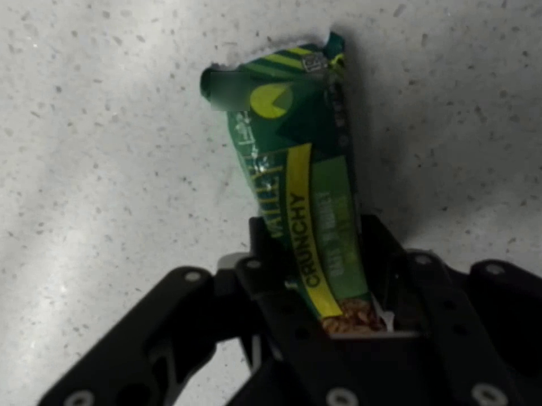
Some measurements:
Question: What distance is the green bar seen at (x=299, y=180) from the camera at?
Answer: 5.5 inches

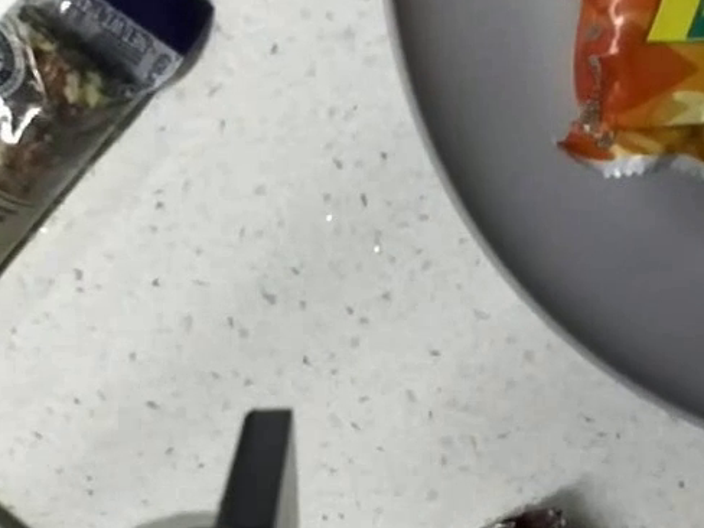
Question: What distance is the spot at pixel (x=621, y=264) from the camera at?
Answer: 10.2 inches

